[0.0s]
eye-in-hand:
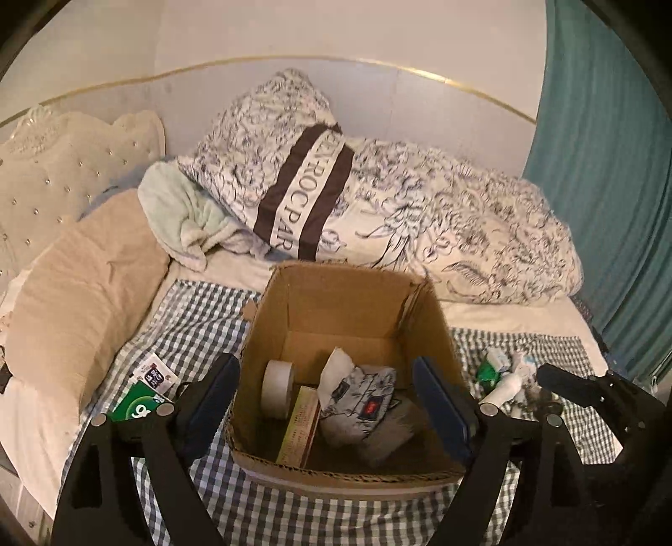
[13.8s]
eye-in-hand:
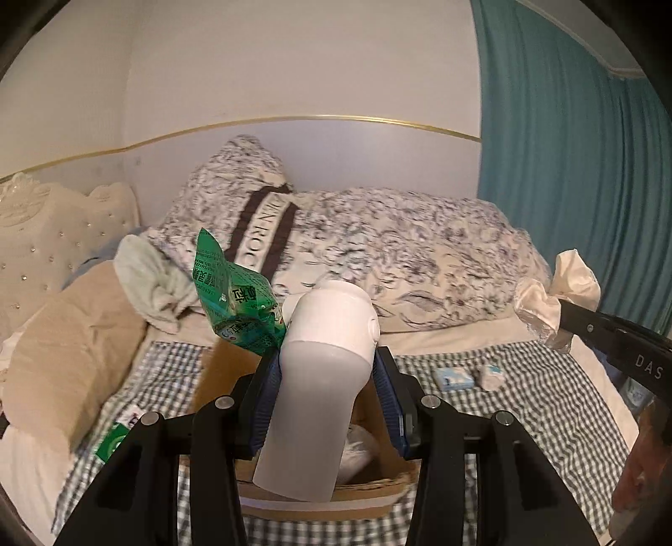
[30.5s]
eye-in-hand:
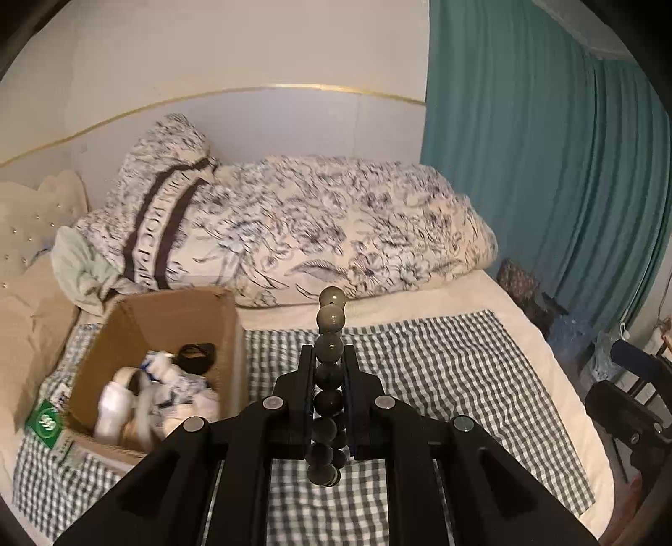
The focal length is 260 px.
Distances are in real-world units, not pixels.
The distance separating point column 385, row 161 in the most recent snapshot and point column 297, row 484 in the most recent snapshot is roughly 94 cm.
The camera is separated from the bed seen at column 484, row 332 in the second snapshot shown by 59 cm.
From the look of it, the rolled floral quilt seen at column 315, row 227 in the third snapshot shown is 58 cm from the camera.
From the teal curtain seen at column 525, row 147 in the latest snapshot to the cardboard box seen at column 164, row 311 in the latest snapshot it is 192 cm.
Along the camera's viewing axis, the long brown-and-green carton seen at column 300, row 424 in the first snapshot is 26 cm out.
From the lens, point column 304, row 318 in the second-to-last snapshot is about 11 cm away.
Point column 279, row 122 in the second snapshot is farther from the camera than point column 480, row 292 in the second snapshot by 45 cm.
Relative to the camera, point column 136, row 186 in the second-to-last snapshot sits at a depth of 119 cm.
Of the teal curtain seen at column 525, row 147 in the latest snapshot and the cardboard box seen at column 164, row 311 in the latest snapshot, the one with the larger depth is the teal curtain.
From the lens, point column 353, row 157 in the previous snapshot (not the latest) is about 111 cm away.
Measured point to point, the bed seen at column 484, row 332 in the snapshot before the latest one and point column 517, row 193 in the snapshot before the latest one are 112 cm apart.
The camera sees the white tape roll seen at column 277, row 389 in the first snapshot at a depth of 29 cm.
